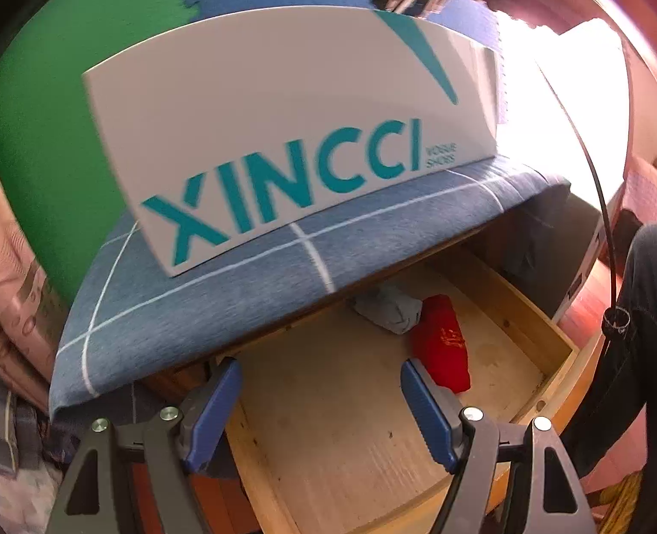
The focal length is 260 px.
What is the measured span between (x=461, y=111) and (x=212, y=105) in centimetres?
16.8

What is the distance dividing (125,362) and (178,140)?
0.099 m

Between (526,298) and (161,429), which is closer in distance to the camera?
(161,429)

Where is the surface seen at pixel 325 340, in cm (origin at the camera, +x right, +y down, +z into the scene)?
(-0.4, 9.7, 33.9)

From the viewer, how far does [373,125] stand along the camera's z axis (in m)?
0.132

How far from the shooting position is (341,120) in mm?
123

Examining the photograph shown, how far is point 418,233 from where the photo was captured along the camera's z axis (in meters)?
0.129

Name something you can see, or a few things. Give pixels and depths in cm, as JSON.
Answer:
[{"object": "drawer", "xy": [535, 318], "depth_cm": 24.4}]

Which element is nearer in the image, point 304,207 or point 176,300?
point 176,300

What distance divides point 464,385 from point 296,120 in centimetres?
29.1

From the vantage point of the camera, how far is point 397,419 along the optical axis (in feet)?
0.806

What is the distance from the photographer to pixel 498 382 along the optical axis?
0.251 metres

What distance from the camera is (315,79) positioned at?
10.3cm

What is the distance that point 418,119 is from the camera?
14.3 centimetres

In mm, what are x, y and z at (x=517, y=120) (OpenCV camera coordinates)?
(687, -551, 668)

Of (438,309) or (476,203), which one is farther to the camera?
(438,309)

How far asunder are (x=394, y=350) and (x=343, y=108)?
279 millimetres

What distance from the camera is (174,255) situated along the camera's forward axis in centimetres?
11.8
